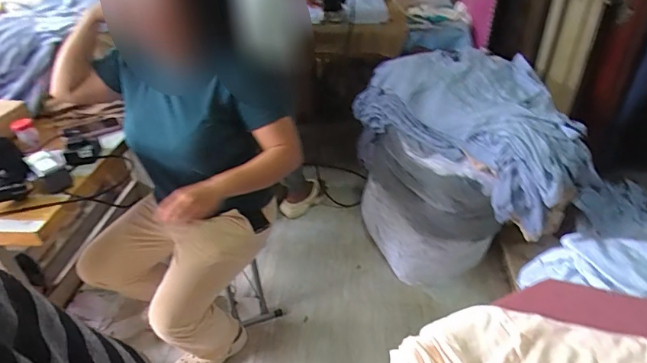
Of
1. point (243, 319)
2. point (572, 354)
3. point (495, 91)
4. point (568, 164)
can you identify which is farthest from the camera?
point (243, 319)

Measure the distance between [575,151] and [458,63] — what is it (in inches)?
18.67

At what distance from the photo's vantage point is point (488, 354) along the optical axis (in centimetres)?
47.8

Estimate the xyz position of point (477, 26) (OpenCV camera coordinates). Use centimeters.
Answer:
(60.0, -60.6, 165.6)

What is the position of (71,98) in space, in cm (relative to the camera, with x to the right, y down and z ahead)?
(-65.3, -21.4, 109.9)

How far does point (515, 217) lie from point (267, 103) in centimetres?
82.3

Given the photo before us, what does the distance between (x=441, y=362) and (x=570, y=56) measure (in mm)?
1313

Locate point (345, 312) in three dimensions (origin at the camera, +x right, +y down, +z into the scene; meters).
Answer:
(0.079, 0.478, 1.551)

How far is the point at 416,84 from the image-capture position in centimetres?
139.6

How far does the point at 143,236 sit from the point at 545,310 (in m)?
1.05

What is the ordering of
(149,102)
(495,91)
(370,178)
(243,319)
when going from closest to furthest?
(149,102)
(495,91)
(243,319)
(370,178)

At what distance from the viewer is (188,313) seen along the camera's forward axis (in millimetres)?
1093

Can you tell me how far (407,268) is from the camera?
1621 millimetres

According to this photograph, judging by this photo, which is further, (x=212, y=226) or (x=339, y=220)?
(x=339, y=220)

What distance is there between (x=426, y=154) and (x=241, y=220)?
0.66 m

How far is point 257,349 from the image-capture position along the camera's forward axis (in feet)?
4.82

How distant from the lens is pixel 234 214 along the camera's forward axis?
114.5 cm

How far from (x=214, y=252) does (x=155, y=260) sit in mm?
247

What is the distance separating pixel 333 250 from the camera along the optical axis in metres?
1.75

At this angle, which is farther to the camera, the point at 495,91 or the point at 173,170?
the point at 495,91

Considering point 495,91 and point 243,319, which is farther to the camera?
point 243,319

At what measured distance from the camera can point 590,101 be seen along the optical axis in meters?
1.45

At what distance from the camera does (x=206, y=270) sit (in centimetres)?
108.4
